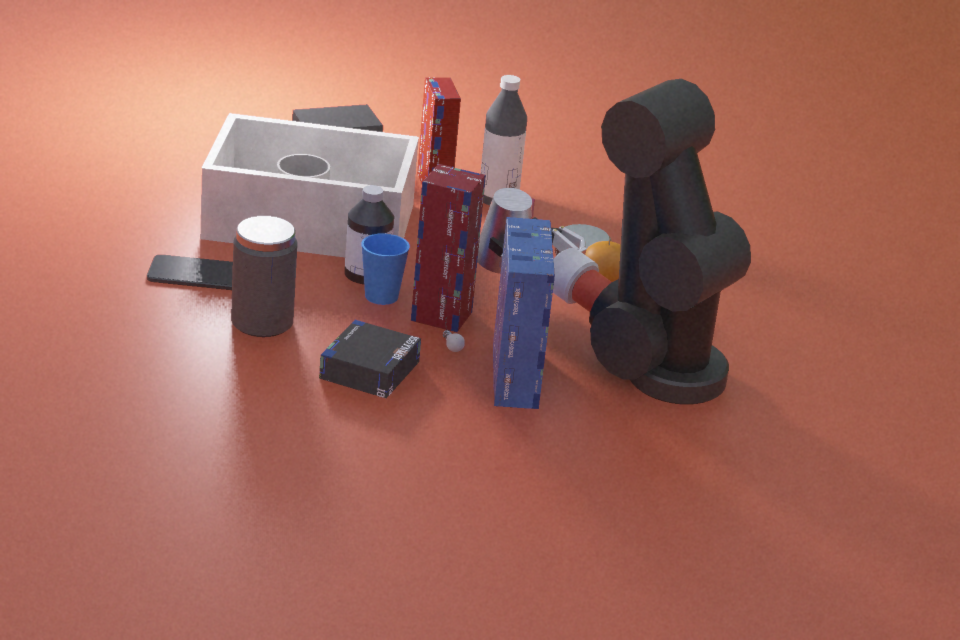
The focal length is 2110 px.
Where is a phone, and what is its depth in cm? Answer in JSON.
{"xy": [191, 271], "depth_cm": 309.3}
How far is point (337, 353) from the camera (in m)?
2.87
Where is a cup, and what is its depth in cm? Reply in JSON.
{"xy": [383, 267], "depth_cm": 303.4}
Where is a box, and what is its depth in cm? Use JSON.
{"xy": [523, 313], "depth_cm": 278.8}
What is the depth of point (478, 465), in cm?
273.3
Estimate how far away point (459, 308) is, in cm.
300.3
